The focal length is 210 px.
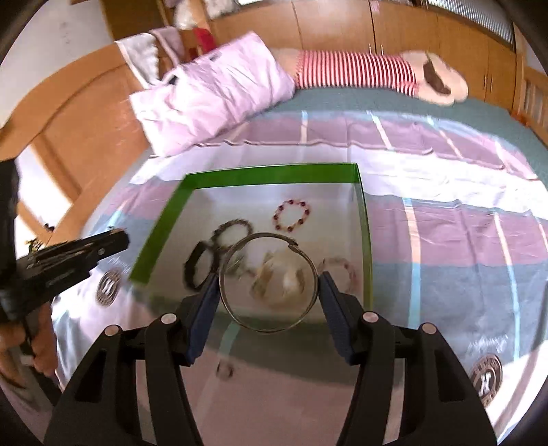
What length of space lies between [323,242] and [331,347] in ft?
0.458

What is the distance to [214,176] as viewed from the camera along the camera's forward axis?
1.074 feet

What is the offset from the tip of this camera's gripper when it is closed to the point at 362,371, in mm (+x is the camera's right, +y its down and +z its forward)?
(28, 11, -79)

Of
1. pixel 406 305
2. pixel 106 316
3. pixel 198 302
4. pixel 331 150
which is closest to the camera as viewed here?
pixel 198 302

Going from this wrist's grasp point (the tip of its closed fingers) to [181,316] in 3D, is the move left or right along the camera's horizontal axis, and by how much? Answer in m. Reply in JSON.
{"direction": "left", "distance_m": 0.039}

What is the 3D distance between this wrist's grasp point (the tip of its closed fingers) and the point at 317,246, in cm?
16.2

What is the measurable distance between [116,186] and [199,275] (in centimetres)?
48.8

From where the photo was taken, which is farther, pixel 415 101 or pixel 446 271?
pixel 415 101

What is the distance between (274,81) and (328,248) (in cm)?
61.0

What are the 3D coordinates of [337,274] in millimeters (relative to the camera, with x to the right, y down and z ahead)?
(82, 63, 245)

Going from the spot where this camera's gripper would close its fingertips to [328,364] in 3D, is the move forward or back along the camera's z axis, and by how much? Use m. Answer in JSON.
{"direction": "forward", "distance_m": 0.052}

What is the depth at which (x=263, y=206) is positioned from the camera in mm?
347

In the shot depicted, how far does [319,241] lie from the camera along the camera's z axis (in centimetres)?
28.3

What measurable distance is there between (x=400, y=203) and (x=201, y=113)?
56.1 centimetres

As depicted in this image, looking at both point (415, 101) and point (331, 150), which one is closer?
point (331, 150)

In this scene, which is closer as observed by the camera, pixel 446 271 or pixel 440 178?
pixel 446 271

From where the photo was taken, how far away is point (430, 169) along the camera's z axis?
32.1cm

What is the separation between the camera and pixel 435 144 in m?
0.368

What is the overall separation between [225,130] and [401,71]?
756 millimetres

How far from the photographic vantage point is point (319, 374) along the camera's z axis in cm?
17.7

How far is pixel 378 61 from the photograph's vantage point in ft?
1.984

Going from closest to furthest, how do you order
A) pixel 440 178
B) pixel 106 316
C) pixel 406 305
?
pixel 406 305, pixel 106 316, pixel 440 178

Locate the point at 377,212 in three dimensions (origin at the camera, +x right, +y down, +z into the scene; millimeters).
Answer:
(162, -17, 291)

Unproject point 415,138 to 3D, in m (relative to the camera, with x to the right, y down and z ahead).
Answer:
(0.353, -0.206, 0.394)

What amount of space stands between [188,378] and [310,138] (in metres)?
0.512

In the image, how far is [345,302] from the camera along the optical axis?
8.7cm

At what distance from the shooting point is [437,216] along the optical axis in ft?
0.839
